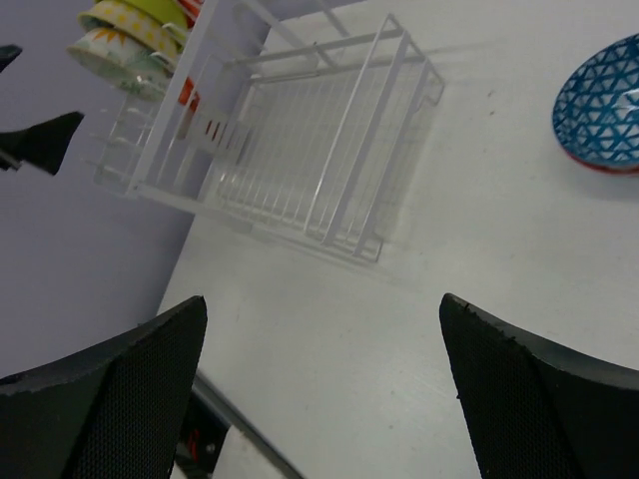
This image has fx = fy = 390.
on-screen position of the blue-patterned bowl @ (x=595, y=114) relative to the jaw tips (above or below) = above
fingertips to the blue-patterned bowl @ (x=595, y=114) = 34.6 centimetres
